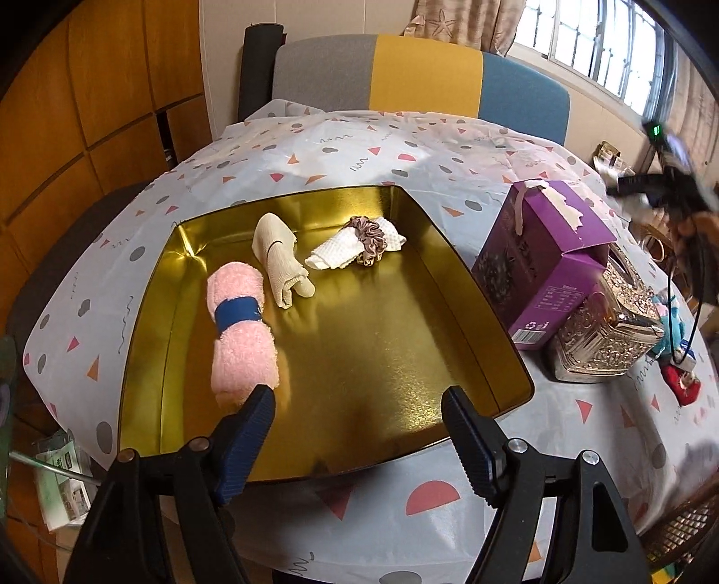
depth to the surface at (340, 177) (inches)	15.7
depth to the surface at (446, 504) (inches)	5.9
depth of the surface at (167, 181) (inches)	18.9
